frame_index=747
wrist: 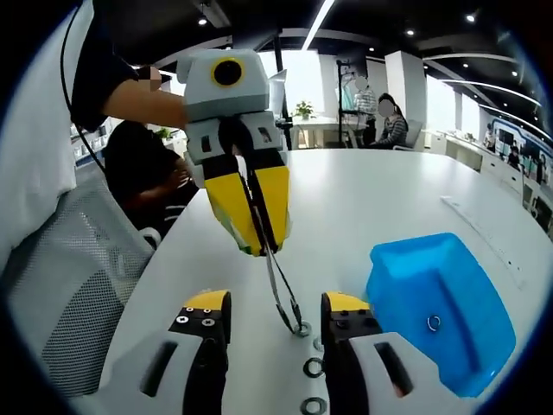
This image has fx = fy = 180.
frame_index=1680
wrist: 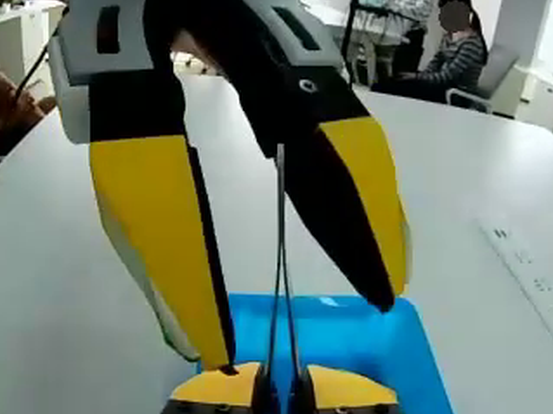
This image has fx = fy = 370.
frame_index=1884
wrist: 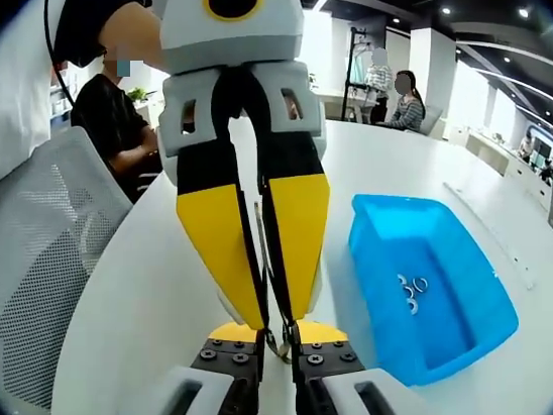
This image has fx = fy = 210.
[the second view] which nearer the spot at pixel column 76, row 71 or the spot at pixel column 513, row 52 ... spot at pixel column 76, row 71
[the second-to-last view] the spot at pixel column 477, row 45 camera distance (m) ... 1.707
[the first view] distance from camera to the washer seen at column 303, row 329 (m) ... 0.134
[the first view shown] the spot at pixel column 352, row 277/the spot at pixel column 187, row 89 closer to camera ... spot at pixel column 187, row 89
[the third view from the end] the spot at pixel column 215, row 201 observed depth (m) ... 0.117
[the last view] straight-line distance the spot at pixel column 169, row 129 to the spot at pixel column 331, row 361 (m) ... 0.115
